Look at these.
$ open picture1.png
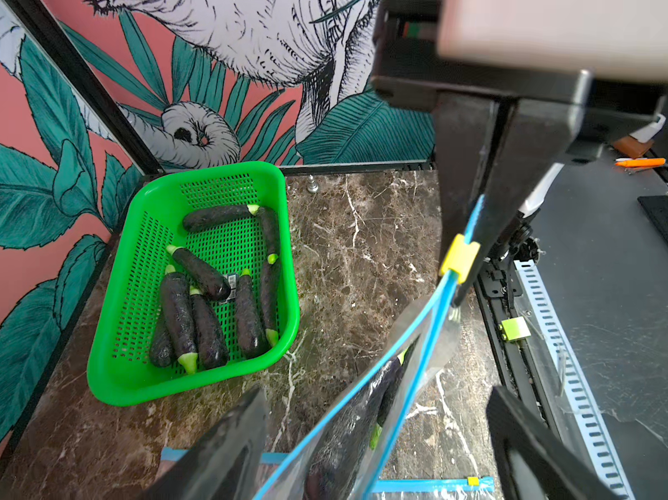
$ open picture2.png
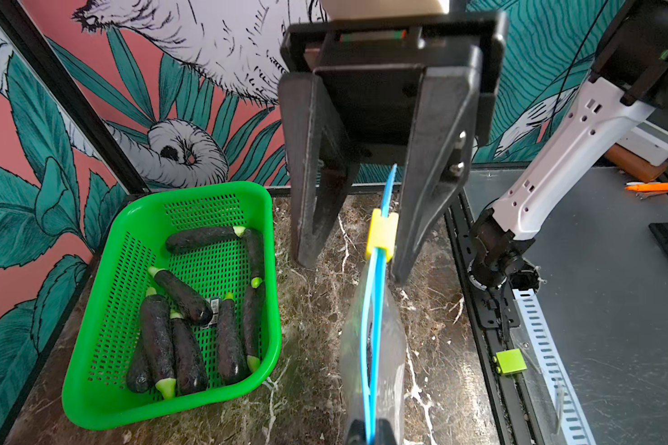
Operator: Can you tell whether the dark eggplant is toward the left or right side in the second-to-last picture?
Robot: left
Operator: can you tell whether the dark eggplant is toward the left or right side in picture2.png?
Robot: left
